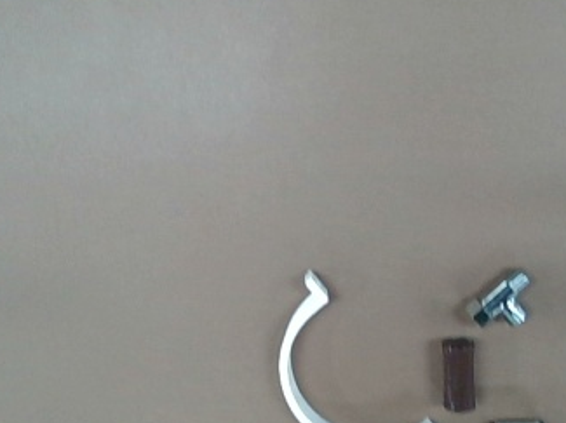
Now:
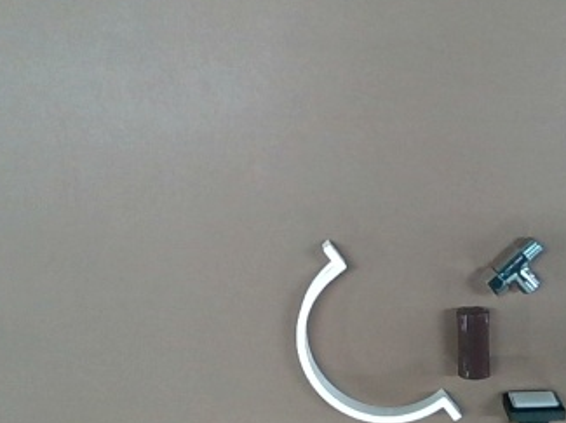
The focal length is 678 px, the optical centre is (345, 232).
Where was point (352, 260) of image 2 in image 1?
[335, 290]
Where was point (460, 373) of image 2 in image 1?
[445, 404]
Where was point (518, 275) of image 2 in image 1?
[504, 308]
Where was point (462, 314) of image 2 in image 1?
[447, 345]
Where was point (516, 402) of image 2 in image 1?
out of view
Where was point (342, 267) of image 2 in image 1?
[325, 298]
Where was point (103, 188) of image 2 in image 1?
[83, 220]
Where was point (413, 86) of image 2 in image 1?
[396, 114]
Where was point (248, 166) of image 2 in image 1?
[228, 196]
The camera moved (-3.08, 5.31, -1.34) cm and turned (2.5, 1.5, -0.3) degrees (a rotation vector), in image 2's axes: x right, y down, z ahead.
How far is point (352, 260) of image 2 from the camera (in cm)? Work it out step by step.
In image 1: (335, 290)
Lens distortion: small
Without the rotation = (335, 290) rotated by (-2.5, -1.5, 0.3) degrees = (317, 320)
Parallax in y = 320 − 260 = 60 px
Pixels from centre = 320 − 232 = 88 px
Depth = (focal length × move down − pixels from centre × move ahead) / parallax = (678 × 5.31 − 88 × (-1.34)) / 60 = (3600.18 − (-117.92)) / 60 = 3718.1 / 60 = 62.0 cm
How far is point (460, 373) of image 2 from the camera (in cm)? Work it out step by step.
In image 1: (445, 404)
Lens distortion: small
Without the rotation = (445, 404) rotated by (-2.5, -1.5, 0.3) degrees = (427, 436)
Parallax in y = 436 − 373 = 63 px
Pixels from centre = 436 − 232 = 204 px
Depth = (focal length × move down − pixels from centre × move ahead) / parallax = (678 × 5.31 − 204 × (-1.34)) / 63 = (3600.18 − (-273.36)) / 63 = 3873.54 / 63 = 61.5 cm
